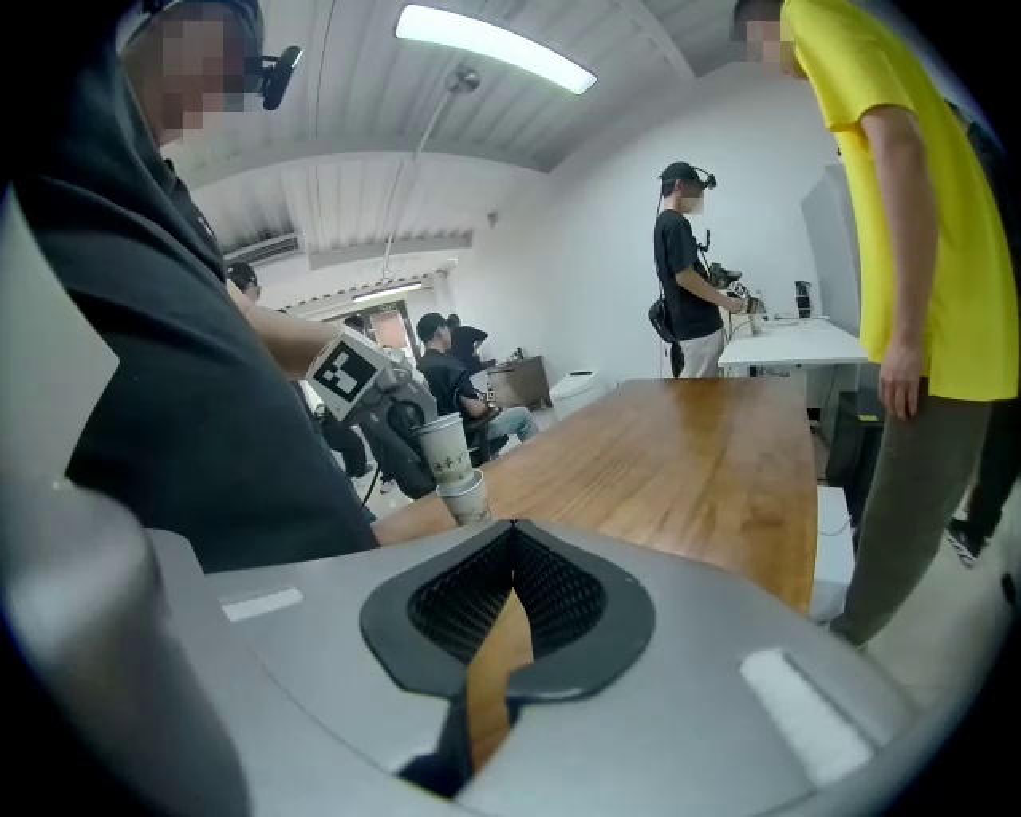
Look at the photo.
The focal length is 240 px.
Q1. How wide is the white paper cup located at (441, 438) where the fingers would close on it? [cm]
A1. 6.4cm

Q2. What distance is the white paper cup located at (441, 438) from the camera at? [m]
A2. 0.330m

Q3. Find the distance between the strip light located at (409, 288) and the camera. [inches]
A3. 144.0in

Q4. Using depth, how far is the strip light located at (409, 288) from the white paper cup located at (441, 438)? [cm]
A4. 420.4cm

